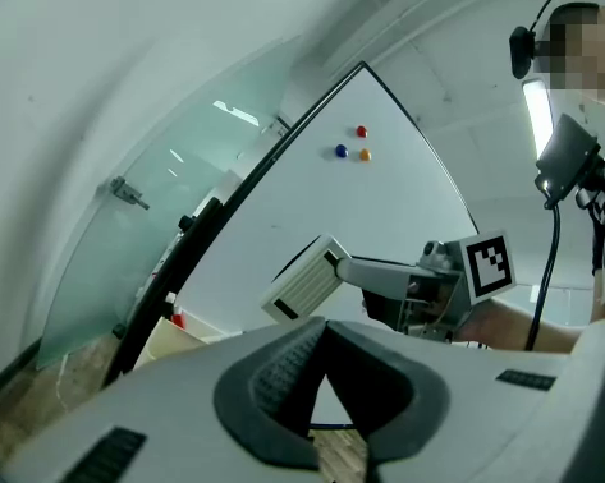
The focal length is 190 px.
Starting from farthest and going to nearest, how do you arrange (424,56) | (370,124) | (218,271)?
(424,56) → (370,124) → (218,271)

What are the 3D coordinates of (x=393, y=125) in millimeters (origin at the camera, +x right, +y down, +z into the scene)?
(251, -323, 445)

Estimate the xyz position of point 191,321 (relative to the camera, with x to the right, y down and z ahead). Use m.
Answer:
(-0.166, 0.121, 0.265)

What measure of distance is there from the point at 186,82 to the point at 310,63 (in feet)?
6.90

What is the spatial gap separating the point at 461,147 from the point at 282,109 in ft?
8.09

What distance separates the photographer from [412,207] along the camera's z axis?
0.47m

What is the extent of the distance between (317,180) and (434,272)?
0.843ft

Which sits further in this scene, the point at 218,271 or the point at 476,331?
the point at 218,271

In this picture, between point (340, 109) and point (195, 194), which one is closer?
point (340, 109)

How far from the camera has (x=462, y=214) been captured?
616 mm

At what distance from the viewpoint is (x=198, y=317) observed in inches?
10.75

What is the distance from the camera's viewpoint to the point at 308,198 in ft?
1.13

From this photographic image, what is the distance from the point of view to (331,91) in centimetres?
36.5

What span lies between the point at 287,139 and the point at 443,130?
2.75 metres

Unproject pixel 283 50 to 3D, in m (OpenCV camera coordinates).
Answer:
(-0.170, -1.315, 0.973)

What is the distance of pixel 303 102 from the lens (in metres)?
1.82

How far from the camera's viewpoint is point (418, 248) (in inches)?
18.80

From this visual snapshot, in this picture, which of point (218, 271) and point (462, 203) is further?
point (462, 203)

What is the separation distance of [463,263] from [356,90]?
482mm

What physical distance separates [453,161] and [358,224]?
3.08 m

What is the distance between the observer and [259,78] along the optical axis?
1032 mm

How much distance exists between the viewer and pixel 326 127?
0.36 metres

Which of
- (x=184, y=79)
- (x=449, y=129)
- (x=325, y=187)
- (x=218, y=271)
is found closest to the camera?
(x=218, y=271)
